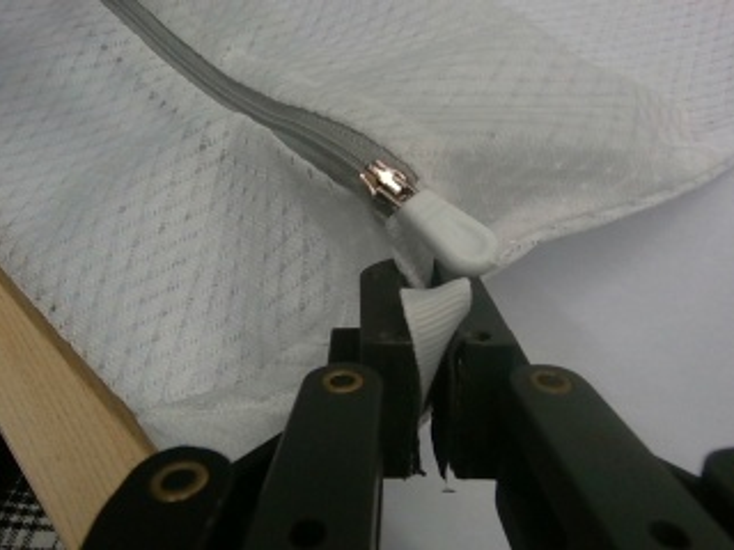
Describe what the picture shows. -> A black gripper holds a small white fabric strip beside the zipper of a white mesh item lying on a pale surface, with a piece of light wood at the left.
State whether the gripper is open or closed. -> The gripper is nearly closed, with its jaws around a strip of white fabric.
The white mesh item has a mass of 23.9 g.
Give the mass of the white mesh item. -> 23.9 g
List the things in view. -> Mesh fabric, zipper, fabric strip, black gripper, wooden edge, checked material, pale surface
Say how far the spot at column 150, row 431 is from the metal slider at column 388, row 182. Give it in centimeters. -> The segment joining the spot at column 150, row 431 and the metal slider at column 388, row 182 has a length of 7.5 cm.
